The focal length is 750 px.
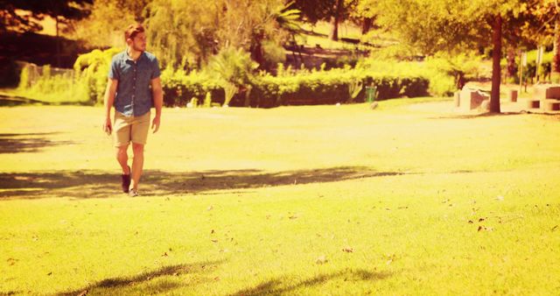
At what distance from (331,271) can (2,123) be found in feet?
88.3

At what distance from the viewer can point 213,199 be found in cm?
1082

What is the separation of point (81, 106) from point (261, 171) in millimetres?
26114

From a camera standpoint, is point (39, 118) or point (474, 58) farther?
point (474, 58)

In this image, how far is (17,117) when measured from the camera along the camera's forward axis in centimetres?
3225

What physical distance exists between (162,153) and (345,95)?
2851 centimetres

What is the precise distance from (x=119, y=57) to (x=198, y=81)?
30.5 metres

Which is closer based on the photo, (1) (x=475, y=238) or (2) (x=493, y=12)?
(1) (x=475, y=238)

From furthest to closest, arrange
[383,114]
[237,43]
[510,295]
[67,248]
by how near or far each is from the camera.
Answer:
[237,43]
[383,114]
[67,248]
[510,295]

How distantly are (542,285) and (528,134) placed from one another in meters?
17.9

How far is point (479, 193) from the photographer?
9.84 meters

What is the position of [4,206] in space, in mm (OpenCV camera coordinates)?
(-3879, 820, 10539)

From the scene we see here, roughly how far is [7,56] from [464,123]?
132 ft

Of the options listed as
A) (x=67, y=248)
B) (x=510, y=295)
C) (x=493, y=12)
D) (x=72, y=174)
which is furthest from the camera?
(x=493, y=12)

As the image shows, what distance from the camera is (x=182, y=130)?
91.6ft

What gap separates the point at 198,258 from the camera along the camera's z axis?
7.11 m

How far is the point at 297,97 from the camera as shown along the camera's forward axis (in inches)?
1799

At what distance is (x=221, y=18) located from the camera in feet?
167

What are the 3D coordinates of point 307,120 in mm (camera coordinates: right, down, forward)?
(1267, -1267, 34375)

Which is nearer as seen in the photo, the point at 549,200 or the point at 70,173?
the point at 549,200

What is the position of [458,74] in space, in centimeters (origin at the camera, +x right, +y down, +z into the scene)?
(1278, -522, 5341)

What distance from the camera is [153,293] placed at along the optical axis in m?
5.92

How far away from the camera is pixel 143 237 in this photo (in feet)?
26.8
